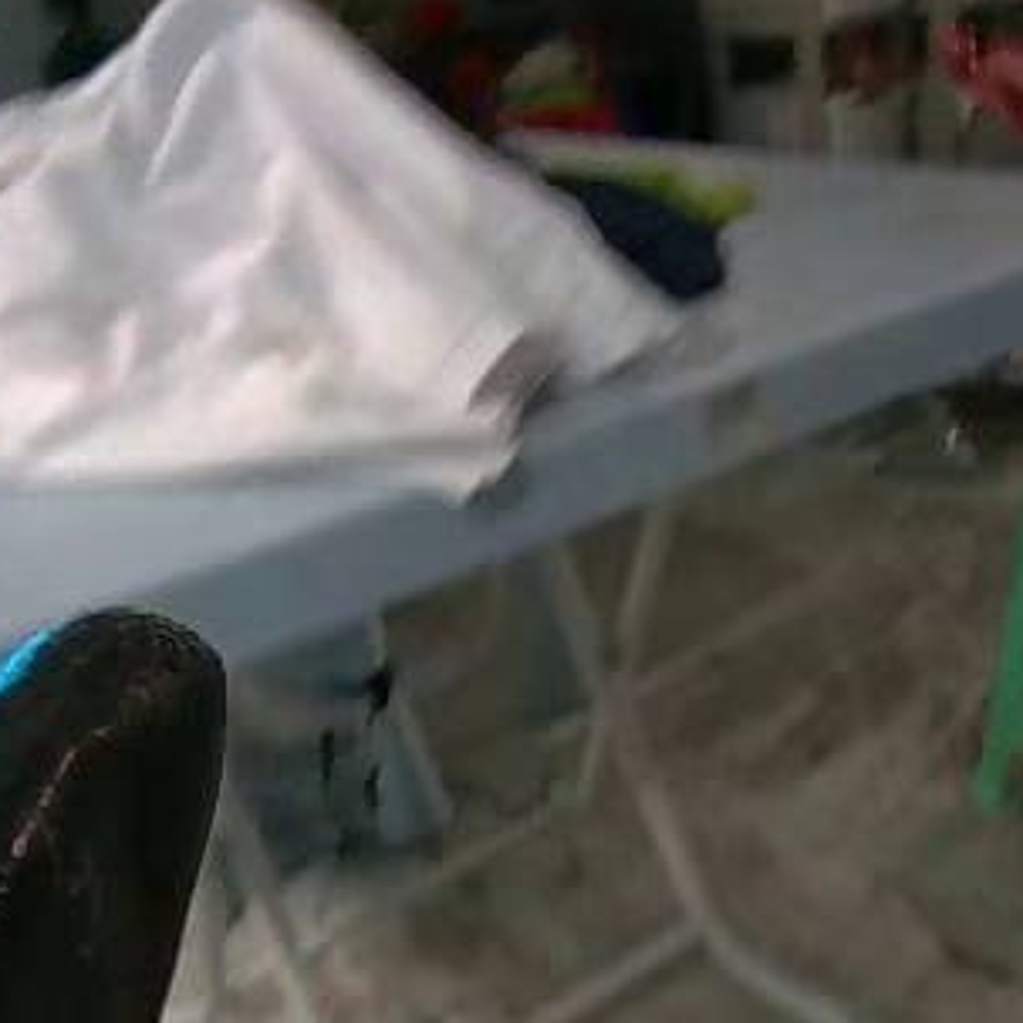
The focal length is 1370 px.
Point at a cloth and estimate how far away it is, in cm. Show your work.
Pixel: (224, 254)
Endpoints: (4, 471), (442, 122)
Apparent span = √((442 − 4)² + (471 − 122)²) = 560 px
Real span ≈ 24.9 cm
Depth = focal length × real span / apparent span = 1370 × 24.9 / 560 = 60.9 cm
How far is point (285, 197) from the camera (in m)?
0.582
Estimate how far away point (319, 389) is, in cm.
56.4
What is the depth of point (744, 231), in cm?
80.8
